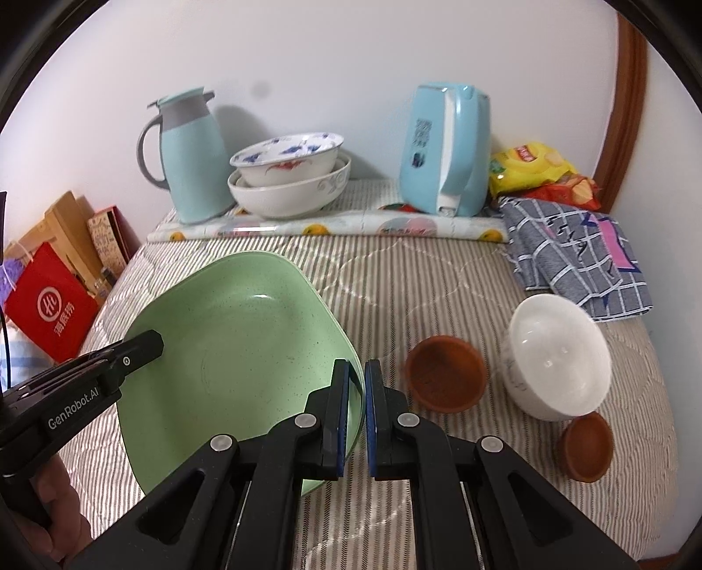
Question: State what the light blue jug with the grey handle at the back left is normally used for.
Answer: Holding and pouring drinks

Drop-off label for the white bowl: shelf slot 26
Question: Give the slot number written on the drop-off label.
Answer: Slot 26

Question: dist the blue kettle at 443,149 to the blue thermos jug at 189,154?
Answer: 384 mm

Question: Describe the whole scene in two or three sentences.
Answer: A black gripper reaches over a surface covered with a striped, quilted cloth, with its jaws at the edge of a large green dish. Two small brown bowls and a white bowl sit on the right, near a folded checked cloth. Along the back, against a pale wall, are two light blue vessels, a pair of stacked white bowls and some yellow and red packets.

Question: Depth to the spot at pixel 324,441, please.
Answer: 72 mm

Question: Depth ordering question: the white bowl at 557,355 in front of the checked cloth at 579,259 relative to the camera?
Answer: Yes

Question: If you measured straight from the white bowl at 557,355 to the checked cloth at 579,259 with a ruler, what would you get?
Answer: 170 mm

